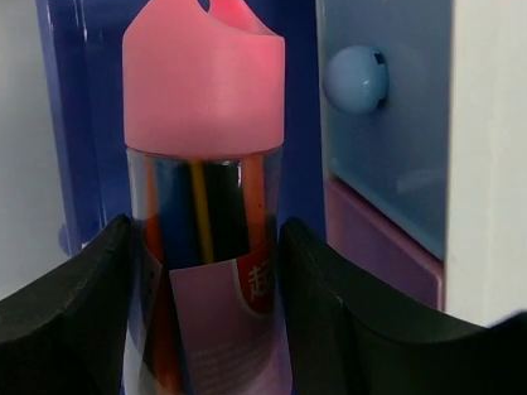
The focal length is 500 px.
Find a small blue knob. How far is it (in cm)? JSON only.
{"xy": [354, 77], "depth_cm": 13.9}
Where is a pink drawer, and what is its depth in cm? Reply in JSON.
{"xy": [361, 232], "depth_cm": 16.7}
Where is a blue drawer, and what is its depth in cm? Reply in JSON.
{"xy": [402, 11], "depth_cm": 11.8}
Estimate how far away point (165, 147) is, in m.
0.120
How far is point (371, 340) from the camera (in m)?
0.062
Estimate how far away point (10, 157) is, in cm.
24.5
